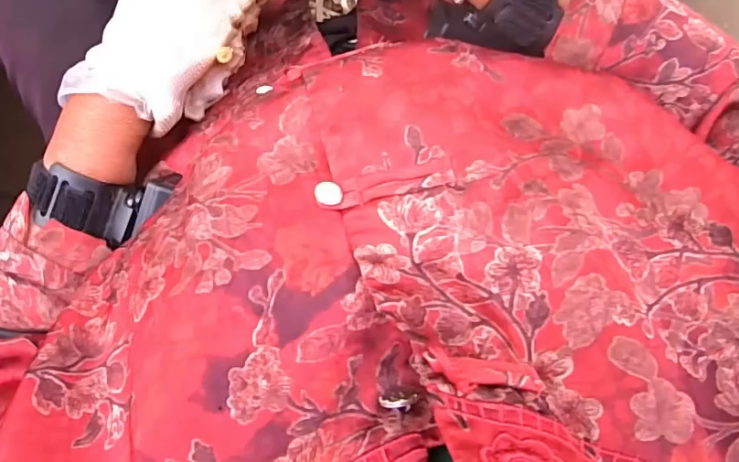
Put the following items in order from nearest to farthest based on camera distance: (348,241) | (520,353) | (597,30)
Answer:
(520,353) < (348,241) < (597,30)

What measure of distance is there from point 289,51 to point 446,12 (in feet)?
0.304

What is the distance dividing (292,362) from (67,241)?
15.6 cm

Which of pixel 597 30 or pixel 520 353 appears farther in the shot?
pixel 597 30

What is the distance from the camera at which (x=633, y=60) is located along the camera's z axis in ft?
0.781

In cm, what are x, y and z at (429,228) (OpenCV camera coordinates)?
(2.3, -0.1, 21.2)

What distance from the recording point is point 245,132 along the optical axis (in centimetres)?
23.2

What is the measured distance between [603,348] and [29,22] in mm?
345

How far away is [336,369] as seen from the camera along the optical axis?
7.36 inches

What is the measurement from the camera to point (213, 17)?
0.858ft

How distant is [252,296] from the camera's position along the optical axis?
197 mm

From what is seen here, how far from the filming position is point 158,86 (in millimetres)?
256

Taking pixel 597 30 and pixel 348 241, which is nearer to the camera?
pixel 348 241

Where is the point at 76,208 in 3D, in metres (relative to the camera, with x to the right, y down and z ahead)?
(-0.148, -0.008, 0.258)

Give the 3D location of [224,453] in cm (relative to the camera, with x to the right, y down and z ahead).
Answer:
(-4.3, 7.3, 16.7)

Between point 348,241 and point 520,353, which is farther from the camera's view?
point 348,241

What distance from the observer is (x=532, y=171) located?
20.7 centimetres

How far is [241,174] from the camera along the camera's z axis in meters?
0.223

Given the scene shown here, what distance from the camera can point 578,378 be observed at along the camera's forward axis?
0.171 m

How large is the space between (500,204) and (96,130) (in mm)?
194

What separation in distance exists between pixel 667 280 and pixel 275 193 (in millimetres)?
154

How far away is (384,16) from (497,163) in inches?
6.39

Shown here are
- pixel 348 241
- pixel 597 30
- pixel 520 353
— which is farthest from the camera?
pixel 597 30
